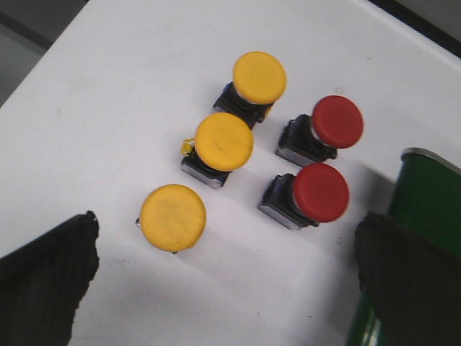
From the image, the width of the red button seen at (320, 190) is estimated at 3.8 cm.
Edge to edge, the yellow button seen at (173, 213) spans 3.7 cm.
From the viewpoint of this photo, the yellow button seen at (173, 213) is 20.2 cm away.
